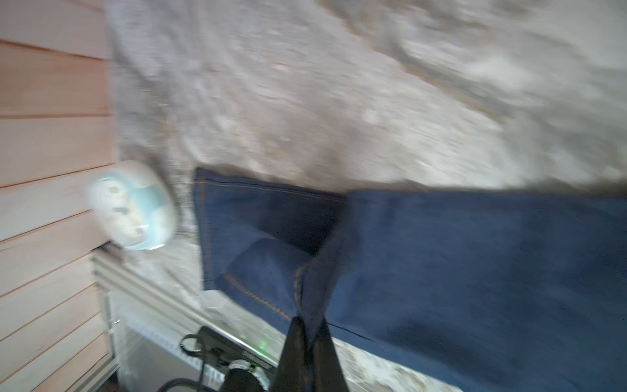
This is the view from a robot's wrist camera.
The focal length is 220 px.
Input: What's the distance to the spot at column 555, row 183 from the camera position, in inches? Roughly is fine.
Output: 6 inches
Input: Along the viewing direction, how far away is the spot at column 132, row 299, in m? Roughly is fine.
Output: 0.38 metres
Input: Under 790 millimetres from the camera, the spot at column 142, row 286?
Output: yep
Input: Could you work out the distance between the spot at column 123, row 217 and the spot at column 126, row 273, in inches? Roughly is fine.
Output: 6 inches
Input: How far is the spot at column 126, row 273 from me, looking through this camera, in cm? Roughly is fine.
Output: 36 centimetres
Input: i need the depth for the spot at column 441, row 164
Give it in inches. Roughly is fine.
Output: 7 inches
